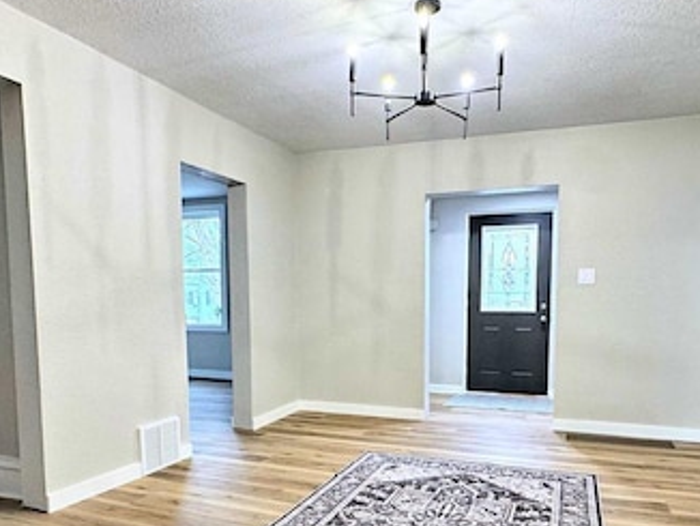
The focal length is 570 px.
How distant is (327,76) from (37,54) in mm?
1560

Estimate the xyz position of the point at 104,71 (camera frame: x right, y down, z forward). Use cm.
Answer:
(-138, -104, 348)

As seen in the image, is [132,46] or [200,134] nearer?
[132,46]

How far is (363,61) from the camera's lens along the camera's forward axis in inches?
139

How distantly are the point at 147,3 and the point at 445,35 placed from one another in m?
1.47

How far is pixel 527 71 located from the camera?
3601mm

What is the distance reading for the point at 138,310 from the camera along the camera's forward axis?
3.59m

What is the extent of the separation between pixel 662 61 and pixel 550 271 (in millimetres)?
3140

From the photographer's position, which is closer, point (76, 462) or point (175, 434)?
point (76, 462)

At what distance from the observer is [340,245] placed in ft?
17.7

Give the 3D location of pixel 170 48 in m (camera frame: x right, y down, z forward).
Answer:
(-0.97, -1.14, 3.38)

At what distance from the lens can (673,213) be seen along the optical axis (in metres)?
4.34

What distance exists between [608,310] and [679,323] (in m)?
0.52

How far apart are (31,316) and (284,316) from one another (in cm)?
254

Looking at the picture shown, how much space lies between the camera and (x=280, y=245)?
527 centimetres

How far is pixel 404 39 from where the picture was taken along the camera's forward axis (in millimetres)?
3243

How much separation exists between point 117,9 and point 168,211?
49.5 inches

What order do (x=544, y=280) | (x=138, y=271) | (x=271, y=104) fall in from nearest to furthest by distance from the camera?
(x=138, y=271) → (x=271, y=104) → (x=544, y=280)

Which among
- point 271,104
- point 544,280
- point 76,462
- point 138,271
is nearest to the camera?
point 76,462

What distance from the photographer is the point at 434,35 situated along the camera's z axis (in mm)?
3178

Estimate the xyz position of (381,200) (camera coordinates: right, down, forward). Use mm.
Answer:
(295, -526, 5282)

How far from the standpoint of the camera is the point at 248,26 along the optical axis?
3117mm

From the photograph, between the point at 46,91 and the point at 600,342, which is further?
the point at 600,342
